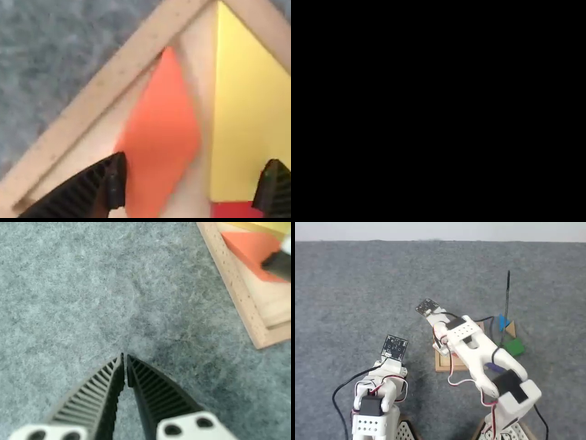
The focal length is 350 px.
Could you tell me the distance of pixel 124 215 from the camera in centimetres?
14.0

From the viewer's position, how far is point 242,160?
0.414 feet

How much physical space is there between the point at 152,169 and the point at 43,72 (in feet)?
0.177

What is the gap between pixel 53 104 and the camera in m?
0.129

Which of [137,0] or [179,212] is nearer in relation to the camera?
[137,0]

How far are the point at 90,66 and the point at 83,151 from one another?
3.3 centimetres

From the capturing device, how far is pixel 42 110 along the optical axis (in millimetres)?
130

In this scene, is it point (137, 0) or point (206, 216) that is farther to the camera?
point (206, 216)

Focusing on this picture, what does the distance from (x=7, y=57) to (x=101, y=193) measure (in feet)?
0.196

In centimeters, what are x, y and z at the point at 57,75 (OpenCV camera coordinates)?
(-3.2, -1.2, 12.7)

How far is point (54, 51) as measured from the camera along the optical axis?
125mm

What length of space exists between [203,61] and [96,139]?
49mm

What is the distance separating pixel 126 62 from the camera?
11.5 centimetres

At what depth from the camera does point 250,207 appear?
13.2 cm

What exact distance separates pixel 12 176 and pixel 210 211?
7.8cm

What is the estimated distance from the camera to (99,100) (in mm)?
119

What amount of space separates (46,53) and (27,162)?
0.040 meters

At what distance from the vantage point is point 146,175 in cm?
13.1

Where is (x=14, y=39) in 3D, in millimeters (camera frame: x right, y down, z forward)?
(-47, -25, 123)

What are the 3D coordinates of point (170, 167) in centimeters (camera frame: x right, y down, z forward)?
(0.9, 2.2, 12.9)
